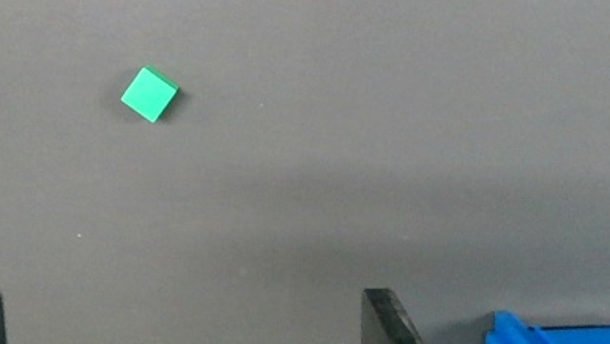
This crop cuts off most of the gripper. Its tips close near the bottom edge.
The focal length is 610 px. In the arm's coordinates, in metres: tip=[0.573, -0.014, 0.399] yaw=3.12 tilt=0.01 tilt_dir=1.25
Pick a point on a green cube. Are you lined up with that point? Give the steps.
Green cube: at (148, 95)
Spot straight below the gripper: (214, 126)
Offset right in the picture ≈ -0.059 m
Offset up in the picture ≈ 0.031 m
Picture right, in the arm's axes = (cos(yaw), sin(yaw)) = (cos(3.12), sin(3.12)) = (-1.000, 0.022)
Picture up, in the arm's axes = (-sin(yaw), cos(yaw)) = (-0.022, -1.000)
Move = offset right * picture right + offset up * picture up = -0.059 * (-1.000, 0.022) + 0.031 * (-0.022, -1.000) = (0.058, -0.032) m
Target = tip + move = (0.573, -0.014) + (0.058, -0.032) = (0.631, -0.046) m
Length of the move = sqrt(0.058^2 + (-0.032)^2) = 0.066 m
Lined up (within 0.02 m)? 0.066 >= 0.02, so no
